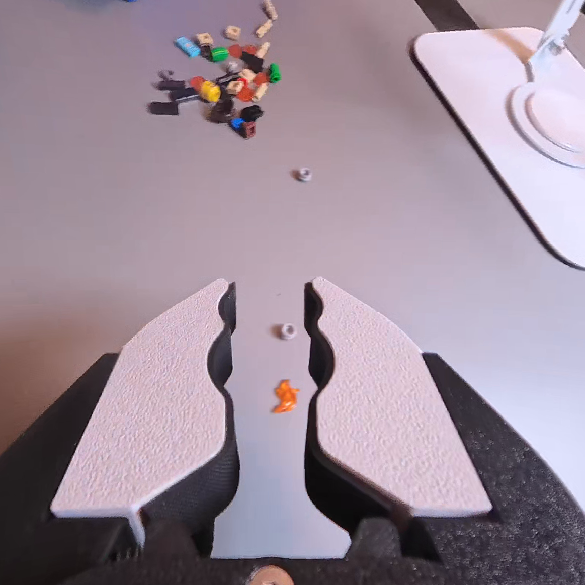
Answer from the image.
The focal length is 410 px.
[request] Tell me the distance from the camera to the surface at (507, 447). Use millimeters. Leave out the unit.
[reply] 74
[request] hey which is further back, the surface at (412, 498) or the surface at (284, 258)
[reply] surface at (284, 258)
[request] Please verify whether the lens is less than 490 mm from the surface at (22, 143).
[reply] yes
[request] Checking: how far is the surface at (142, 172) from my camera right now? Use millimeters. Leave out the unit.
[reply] 223
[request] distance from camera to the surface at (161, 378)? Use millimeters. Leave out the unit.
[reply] 85
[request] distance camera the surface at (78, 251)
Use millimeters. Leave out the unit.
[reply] 193
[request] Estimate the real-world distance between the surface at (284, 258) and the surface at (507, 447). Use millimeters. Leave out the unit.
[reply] 161
